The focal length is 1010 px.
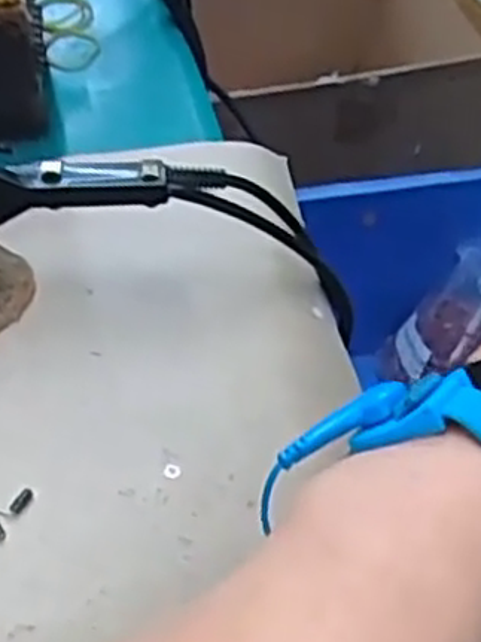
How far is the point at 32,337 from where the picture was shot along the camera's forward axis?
40.8 cm

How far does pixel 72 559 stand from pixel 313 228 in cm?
87.9

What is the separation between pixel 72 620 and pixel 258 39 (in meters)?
1.417

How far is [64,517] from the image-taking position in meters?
0.351

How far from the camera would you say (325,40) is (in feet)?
5.408

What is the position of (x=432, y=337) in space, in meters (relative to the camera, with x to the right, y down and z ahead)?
(0.233, 0.020, 1.221)

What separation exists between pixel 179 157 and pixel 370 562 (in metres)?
0.301

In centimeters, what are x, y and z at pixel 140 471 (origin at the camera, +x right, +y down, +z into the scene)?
(-3.5, 5.4, 36.3)

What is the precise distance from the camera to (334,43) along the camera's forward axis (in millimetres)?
1651

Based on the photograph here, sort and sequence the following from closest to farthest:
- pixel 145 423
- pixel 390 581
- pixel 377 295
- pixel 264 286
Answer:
pixel 390 581 → pixel 145 423 → pixel 264 286 → pixel 377 295

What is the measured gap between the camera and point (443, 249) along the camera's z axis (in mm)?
1229

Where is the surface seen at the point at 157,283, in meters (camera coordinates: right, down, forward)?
(-0.034, -0.015, 0.422)

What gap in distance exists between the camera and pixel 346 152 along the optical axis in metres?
1.242

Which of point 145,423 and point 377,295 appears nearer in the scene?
point 145,423

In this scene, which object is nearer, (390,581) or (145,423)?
(390,581)

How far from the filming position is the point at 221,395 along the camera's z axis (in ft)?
1.253

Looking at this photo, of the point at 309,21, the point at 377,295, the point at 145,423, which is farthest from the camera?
the point at 309,21

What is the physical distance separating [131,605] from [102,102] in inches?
11.09

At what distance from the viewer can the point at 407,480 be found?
241mm

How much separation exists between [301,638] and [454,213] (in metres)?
1.026

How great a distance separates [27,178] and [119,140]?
144 millimetres

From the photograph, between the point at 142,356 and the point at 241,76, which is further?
the point at 241,76

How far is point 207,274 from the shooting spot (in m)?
0.425
